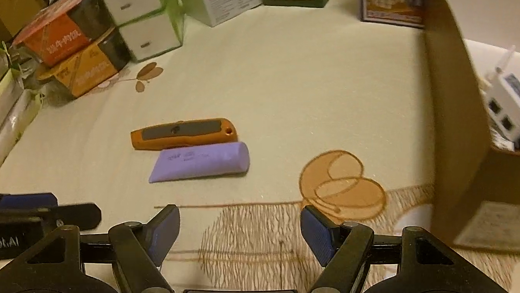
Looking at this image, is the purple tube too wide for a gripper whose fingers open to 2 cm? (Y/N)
Y
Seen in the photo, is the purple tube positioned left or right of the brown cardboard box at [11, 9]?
right
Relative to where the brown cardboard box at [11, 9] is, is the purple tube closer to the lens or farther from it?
closer
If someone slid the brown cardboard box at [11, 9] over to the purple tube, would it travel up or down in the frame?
down
